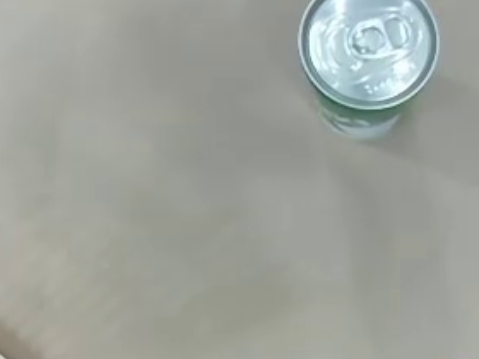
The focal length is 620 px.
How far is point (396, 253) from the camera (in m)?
0.35
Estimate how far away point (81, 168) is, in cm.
37.2
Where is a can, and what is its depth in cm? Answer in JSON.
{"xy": [368, 36], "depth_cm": 22.1}
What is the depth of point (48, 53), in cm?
37.3
